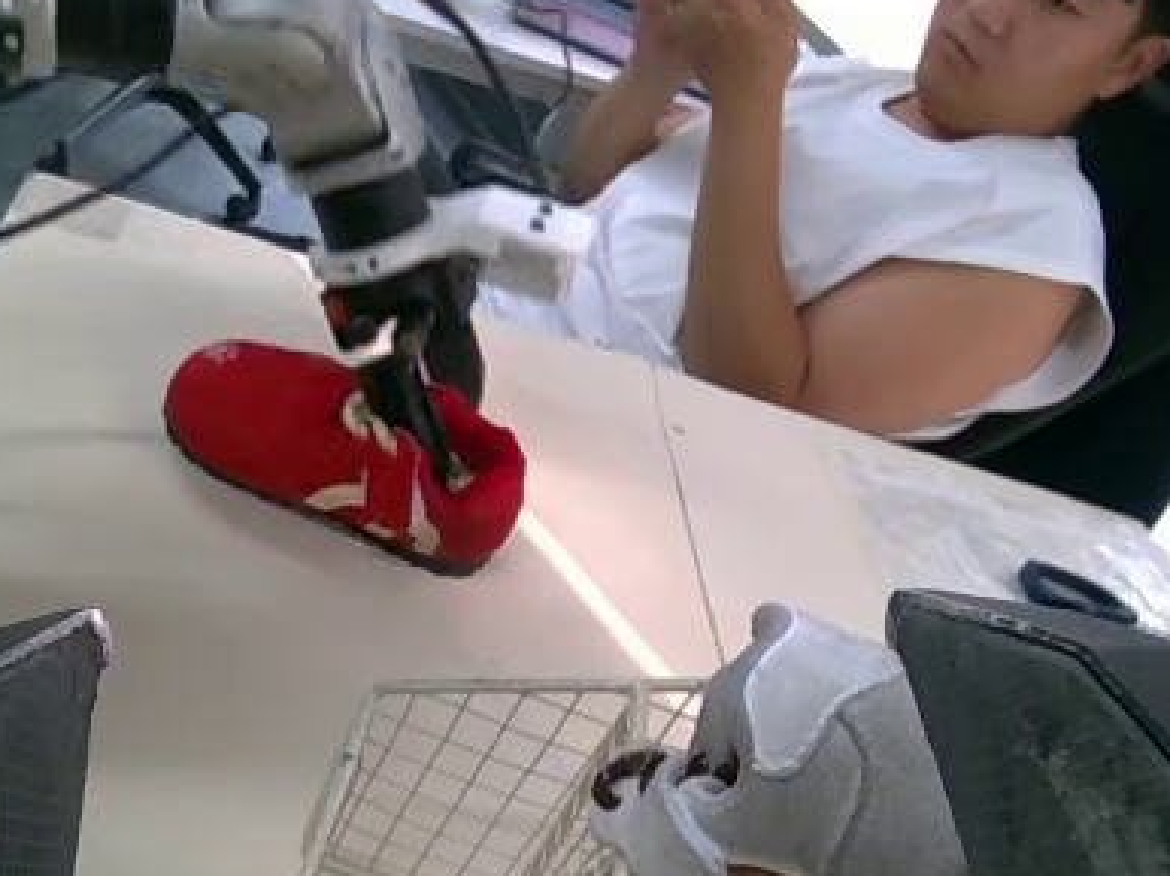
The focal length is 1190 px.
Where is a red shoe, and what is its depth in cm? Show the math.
Location: (277, 422)
Endpoints: (180, 368), (517, 513)
Size in pixels = √((517 − 180)² + (513 − 368)²) = 367 px
Physical size ≈ 15.8 cm
Depth = focal length × physical size / size in pixels = 1190 × 15.8 / 367 = 51.2 cm
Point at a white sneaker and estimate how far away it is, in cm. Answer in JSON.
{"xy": [795, 856], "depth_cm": 21.4}
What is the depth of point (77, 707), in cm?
9.7
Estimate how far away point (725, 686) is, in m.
0.226
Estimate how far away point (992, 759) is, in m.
0.087
